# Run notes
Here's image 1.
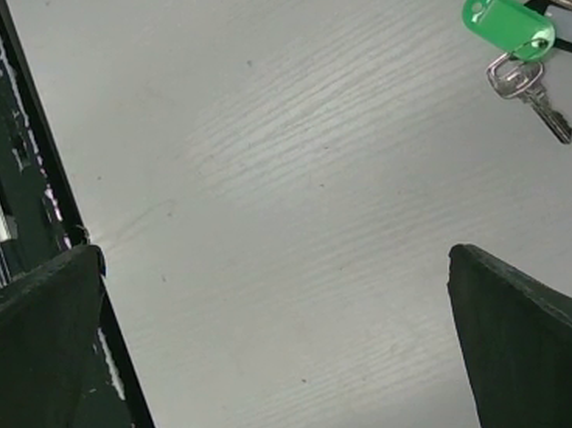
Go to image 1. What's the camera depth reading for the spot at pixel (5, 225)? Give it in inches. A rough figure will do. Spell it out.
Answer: seventeen inches
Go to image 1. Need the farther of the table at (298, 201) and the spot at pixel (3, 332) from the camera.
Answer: the table at (298, 201)
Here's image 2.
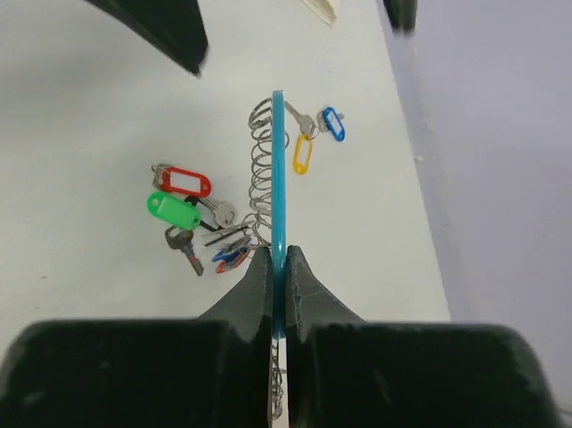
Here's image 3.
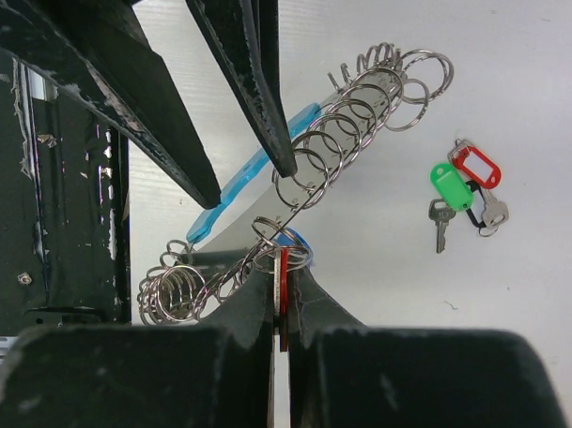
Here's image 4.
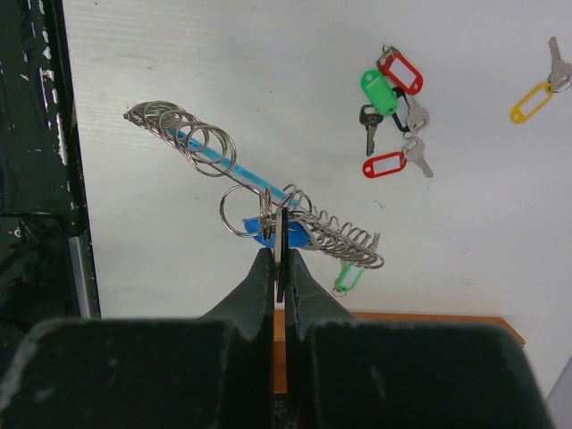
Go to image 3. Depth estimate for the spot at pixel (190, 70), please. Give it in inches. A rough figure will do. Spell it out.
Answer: eleven inches
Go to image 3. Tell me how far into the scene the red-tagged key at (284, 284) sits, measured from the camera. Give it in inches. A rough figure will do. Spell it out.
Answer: four inches
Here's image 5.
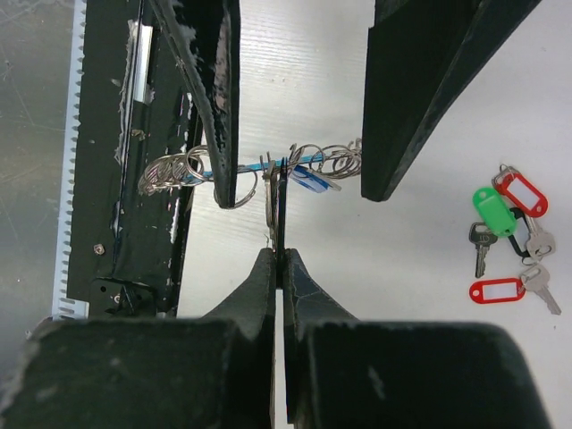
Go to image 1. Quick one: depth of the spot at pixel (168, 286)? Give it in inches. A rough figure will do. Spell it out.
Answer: fifteen inches
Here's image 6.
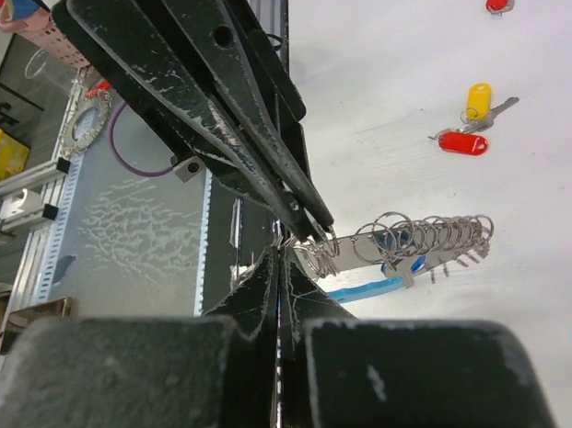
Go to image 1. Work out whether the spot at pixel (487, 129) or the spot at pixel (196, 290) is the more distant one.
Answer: the spot at pixel (196, 290)
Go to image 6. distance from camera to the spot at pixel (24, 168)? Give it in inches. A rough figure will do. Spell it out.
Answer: one hundred five inches
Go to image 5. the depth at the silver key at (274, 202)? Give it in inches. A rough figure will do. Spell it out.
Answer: five inches
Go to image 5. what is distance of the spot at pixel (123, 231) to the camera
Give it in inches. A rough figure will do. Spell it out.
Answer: fourteen inches
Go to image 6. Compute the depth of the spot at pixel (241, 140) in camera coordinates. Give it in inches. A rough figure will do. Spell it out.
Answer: five inches
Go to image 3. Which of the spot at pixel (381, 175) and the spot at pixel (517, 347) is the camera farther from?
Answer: the spot at pixel (381, 175)
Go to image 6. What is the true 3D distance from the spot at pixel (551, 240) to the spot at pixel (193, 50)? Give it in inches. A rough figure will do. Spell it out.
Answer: thirteen inches
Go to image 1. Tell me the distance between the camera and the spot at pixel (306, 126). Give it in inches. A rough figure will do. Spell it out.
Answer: thirteen inches
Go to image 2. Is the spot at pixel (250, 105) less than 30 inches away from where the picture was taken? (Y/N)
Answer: Y
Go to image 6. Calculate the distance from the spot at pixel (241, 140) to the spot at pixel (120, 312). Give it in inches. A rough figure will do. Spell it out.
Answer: nineteen inches
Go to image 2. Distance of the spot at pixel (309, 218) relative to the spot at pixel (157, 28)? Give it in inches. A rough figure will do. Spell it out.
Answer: thirteen inches
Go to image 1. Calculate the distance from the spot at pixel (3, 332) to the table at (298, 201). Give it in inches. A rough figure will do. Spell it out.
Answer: ten inches
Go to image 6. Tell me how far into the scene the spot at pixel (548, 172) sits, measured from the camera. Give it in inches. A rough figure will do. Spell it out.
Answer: thirteen inches
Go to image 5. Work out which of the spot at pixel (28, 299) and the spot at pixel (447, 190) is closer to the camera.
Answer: the spot at pixel (447, 190)
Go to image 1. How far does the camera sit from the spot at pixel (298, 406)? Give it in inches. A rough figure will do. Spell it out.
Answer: thirteen inches
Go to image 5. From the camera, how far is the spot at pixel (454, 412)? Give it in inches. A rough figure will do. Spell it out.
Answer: one inch
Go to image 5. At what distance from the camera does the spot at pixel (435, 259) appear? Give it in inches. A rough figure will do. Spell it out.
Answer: thirteen inches
